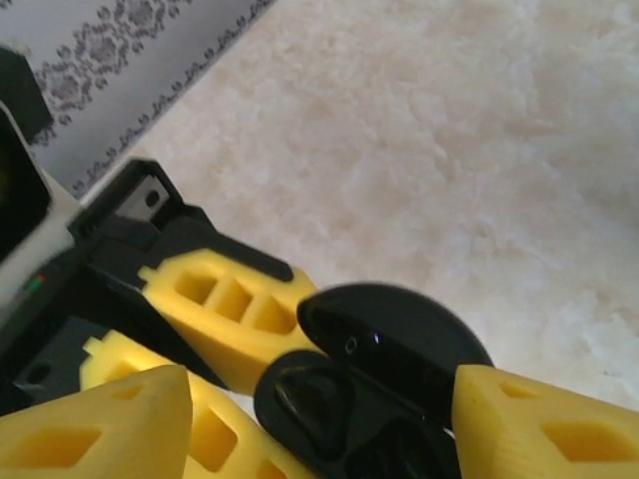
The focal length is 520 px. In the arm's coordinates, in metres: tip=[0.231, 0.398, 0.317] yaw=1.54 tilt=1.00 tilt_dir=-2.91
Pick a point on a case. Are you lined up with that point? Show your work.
Case: at (350, 432)
Going straight down, the gripper lands at: (350, 400)
Offset right in the image ≈ 0.000 m
Offset up in the image ≈ -0.006 m
Image right, in the arm's axes = (cos(yaw), sin(yaw)) = (cos(1.54), sin(1.54)) = (0.031, 1.000)
Image up, in the arm's axes = (-sin(yaw), cos(yaw)) = (-1.000, 0.031)
Move = offset right × image right + offset up × image up = 0.000 × (0.031, 1.000) + (-0.006) × (-1.000, 0.031) = (0.006, 0.000) m
Target = tip + move = (0.231, 0.398) + (0.006, 0.000) = (0.237, 0.398) m
Distance to move = √(0.006² + 0.000²) = 0.006 m
Lined up (within 0.02 m)? 0.006 < 0.02, so yes
